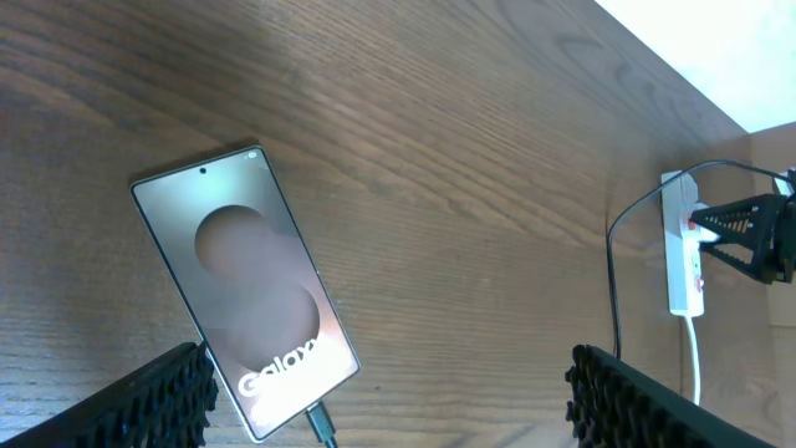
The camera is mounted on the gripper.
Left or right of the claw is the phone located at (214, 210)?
Left

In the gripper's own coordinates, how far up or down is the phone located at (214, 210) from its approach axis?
2.4 cm down

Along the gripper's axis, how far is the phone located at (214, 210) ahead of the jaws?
Around 14.4 cm

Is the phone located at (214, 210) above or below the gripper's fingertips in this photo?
Above

